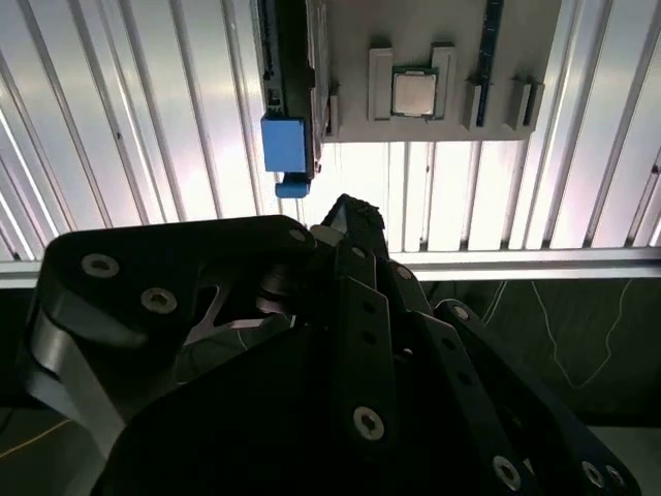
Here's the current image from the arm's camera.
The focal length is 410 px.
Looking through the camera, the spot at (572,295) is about 57.1 in away.
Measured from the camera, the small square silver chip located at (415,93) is 12.6 in away.
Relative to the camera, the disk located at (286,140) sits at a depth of 7.8 in.
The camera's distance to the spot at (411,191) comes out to 15.1 in.
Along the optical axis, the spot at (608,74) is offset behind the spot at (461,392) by 9.6 in.
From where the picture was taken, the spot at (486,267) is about 16.6 in away.
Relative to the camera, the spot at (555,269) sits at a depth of 16.4 in.
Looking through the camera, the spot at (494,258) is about 16.4 in away.
